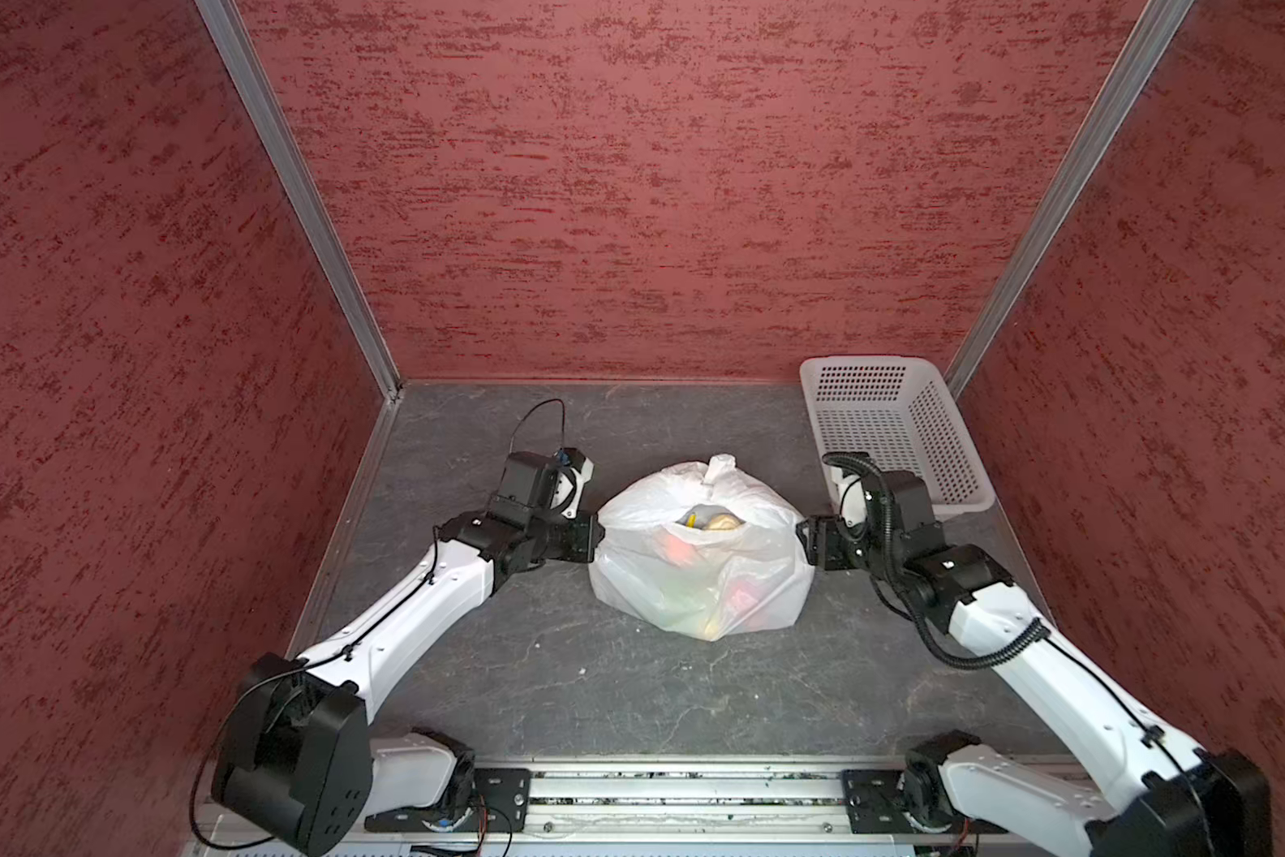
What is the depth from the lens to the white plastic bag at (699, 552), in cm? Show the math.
Edge pixels: (676, 465), (722, 638)
Actual size ≈ 26.5 cm
Size in pixels = √((722 - 676)² + (638 - 465)²) = 179 px
Focal length ≈ 590 px
Distance from the camera = focal length × actual size / size in pixels = 590 × 26.5 / 179 = 87.3 cm
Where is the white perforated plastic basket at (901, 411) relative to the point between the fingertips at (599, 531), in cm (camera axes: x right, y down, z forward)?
58.2, -19.1, 32.8
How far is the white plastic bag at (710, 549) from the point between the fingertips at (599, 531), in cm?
18.9
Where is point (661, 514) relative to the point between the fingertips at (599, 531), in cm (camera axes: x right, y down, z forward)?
9.0, -2.4, 1.0
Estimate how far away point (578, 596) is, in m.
0.938
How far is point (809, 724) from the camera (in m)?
0.820
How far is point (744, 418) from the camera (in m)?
1.193
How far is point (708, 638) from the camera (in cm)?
86.7
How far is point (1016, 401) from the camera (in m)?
1.079
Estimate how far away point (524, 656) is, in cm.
87.6
